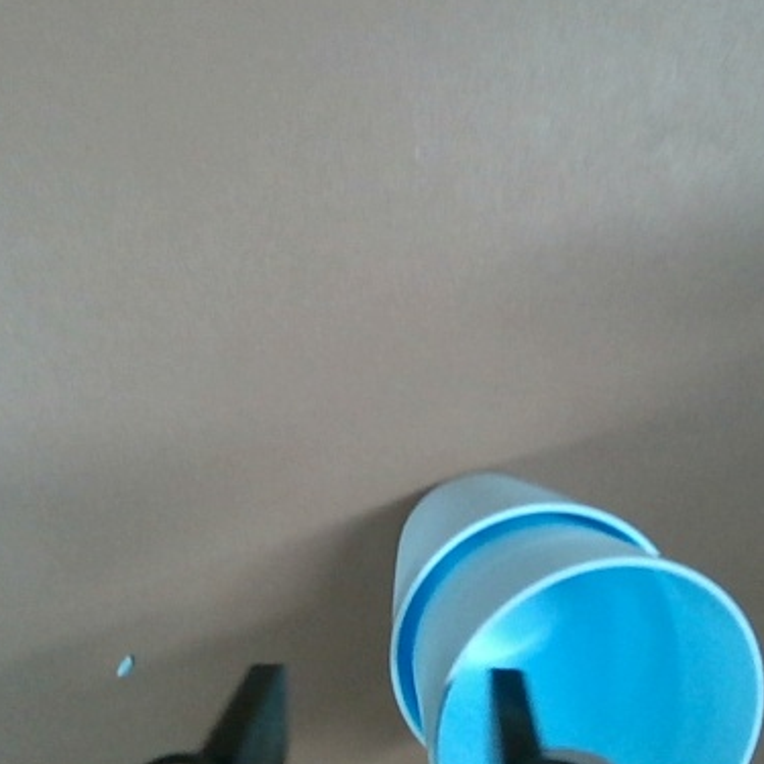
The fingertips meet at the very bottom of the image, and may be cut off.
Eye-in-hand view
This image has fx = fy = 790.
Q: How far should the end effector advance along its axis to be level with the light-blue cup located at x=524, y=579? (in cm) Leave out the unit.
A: 0.5
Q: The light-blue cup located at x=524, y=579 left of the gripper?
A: No.
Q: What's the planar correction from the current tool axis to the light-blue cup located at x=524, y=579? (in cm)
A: right by 2.9; up by 3.3
